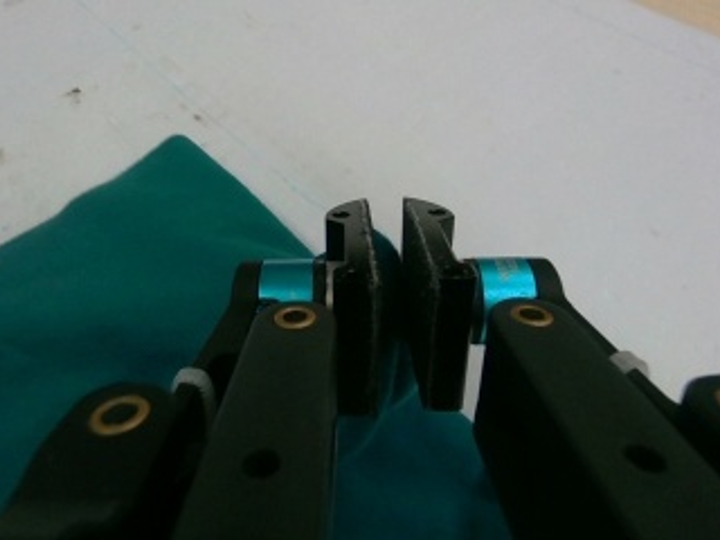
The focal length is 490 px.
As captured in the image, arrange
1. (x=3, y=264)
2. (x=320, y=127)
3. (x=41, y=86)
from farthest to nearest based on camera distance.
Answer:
(x=41, y=86)
(x=320, y=127)
(x=3, y=264)

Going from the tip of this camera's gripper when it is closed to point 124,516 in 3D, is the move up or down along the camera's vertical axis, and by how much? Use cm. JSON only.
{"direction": "down", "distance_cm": 1.8}

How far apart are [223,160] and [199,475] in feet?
0.618

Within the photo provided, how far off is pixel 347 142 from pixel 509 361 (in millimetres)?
167

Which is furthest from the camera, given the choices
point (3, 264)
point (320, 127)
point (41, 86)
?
point (41, 86)

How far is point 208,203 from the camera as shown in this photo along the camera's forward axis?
0.198m

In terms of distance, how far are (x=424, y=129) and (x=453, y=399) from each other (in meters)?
0.153

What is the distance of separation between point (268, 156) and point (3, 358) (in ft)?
0.419

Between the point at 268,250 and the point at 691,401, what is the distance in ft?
0.479

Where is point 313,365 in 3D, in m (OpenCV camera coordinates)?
(-0.006, 0.013, 0.065)

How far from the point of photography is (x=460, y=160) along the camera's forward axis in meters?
0.210

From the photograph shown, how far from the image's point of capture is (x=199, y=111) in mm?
236

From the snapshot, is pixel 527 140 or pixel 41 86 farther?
pixel 41 86

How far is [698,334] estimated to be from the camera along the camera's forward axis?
0.165 metres

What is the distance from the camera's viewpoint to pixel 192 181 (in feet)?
0.670

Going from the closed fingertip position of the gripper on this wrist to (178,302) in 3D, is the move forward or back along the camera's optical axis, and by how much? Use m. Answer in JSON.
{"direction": "forward", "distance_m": 0.061}

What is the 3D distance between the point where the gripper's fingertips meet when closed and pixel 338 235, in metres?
0.018

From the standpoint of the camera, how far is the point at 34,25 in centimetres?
28.5

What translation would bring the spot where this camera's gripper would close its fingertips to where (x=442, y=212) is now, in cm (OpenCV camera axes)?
(1.4, -2.0, 0.6)

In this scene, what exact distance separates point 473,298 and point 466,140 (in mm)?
144

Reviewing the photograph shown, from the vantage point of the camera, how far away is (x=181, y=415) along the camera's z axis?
0.200 feet

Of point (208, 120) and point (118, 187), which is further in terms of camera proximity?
point (208, 120)

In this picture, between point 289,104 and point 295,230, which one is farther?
point 289,104

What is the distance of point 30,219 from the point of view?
0.208m

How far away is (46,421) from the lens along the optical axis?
155 mm

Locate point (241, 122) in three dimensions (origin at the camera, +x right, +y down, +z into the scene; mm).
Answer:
(-56, -70, 230)

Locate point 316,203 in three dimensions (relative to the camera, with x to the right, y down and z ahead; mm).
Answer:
(-18, -28, 203)
